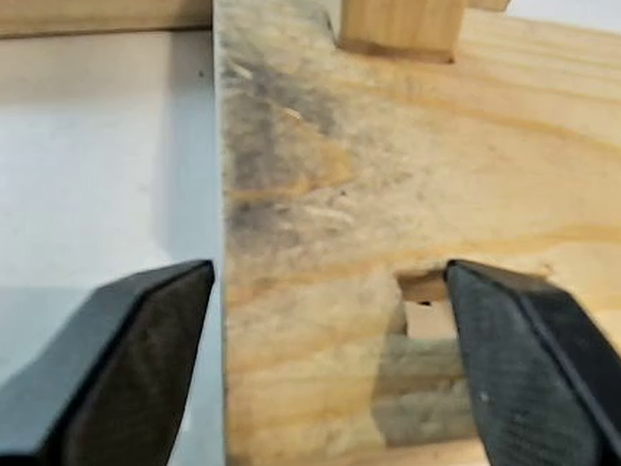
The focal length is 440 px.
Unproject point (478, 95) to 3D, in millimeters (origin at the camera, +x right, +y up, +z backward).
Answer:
(56, 46, -149)

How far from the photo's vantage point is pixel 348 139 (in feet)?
0.417

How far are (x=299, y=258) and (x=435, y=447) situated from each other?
0.049 metres

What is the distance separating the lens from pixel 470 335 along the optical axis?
0.082 metres

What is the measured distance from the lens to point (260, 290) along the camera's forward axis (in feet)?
0.314

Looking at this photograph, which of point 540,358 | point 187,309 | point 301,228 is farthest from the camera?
point 301,228

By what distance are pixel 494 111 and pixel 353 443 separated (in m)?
0.114

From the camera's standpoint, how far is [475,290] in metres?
0.080

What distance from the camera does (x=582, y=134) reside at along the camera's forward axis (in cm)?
14.8

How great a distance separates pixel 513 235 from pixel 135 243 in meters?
0.111

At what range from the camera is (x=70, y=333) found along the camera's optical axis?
0.064 metres

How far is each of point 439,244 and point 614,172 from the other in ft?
0.242

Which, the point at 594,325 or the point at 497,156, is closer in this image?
the point at 594,325

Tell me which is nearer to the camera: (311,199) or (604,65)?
(311,199)

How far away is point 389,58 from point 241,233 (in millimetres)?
89

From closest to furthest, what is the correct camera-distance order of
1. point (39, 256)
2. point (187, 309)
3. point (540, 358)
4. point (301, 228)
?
point (540, 358)
point (187, 309)
point (301, 228)
point (39, 256)

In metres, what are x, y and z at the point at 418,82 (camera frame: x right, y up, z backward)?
(0.036, 0.050, -0.148)

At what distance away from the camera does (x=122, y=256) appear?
13.4 centimetres

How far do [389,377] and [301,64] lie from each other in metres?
0.103

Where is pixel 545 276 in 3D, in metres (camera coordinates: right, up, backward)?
(0.060, -0.011, -0.110)

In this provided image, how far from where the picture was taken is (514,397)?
0.066 metres

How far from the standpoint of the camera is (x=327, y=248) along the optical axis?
10.4cm

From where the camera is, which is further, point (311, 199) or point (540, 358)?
point (311, 199)
